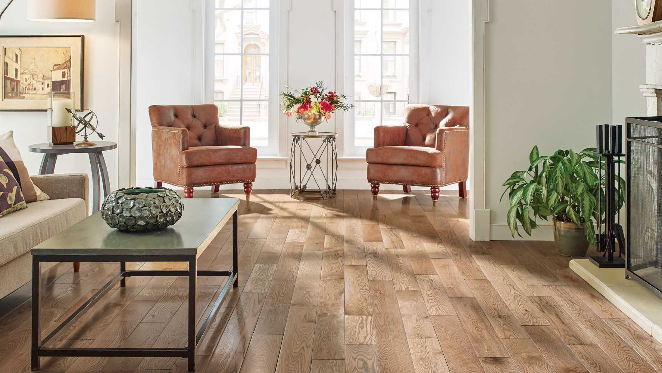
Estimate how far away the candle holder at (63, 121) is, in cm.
464.5
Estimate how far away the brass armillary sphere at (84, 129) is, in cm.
494.9
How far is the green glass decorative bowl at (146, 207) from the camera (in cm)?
282.4
